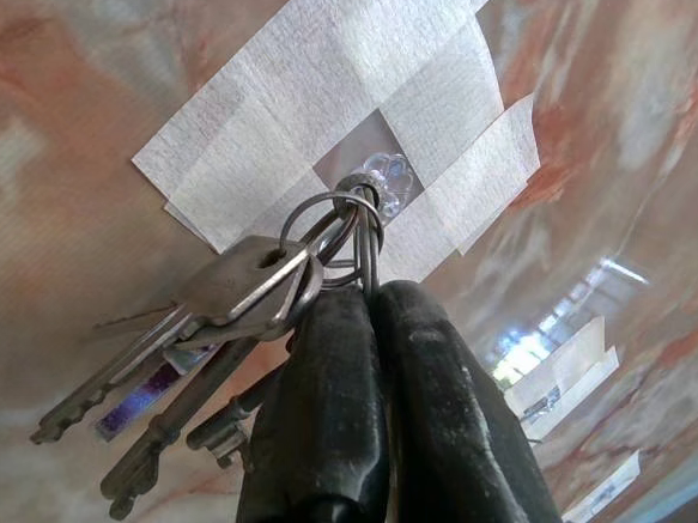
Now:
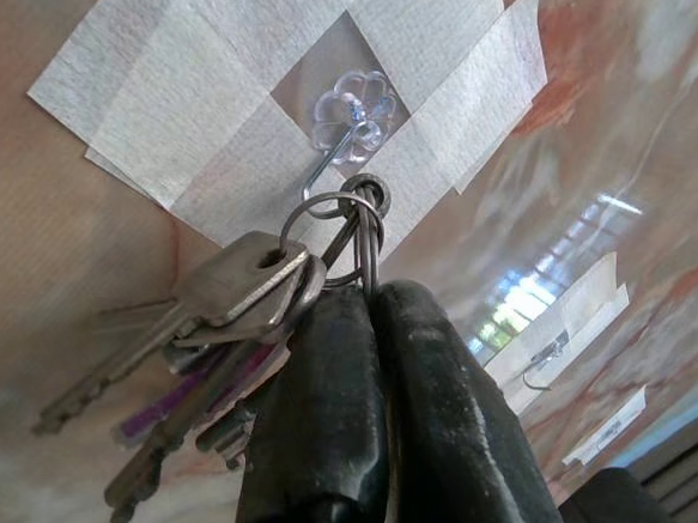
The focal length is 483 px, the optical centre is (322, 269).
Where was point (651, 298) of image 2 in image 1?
[641, 362]
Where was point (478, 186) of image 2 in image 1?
[478, 250]
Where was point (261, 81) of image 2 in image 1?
[306, 158]
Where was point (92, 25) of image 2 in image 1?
[186, 113]
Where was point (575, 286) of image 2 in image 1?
[566, 345]
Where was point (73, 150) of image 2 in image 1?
[156, 203]
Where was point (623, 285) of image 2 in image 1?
[612, 347]
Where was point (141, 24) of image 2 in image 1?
[221, 113]
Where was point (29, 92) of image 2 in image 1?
[132, 159]
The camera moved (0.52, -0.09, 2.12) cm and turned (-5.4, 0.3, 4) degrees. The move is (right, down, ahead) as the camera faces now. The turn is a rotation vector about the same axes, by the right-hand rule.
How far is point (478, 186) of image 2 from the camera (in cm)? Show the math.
Same point in image 1: (478, 250)
Lens distortion: small
Without the rotation = (478, 250) rotated by (5.4, -0.3, -4) degrees = (473, 193)
Parallax in y = 193 - 186 = 7 px, too small to triangulate
Depth by eye ≈ 14.9 cm
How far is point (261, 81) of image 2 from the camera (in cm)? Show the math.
Same point in image 1: (306, 158)
Lens distortion: small
Without the rotation = (306, 158) rotated by (5.4, -0.3, -4) degrees = (293, 110)
Parallax in x = 293 - 261 = 32 px
Pixels from centre = 293 - 322 = -29 px
Depth = (focal length × move right - pixels from centre × move ahead) / parallax = (483 × 0.52 - (-29) × 2.12) / 32 = (251.16 - (-61.48)) / 32 = 312.64 / 32 = 9.8 cm
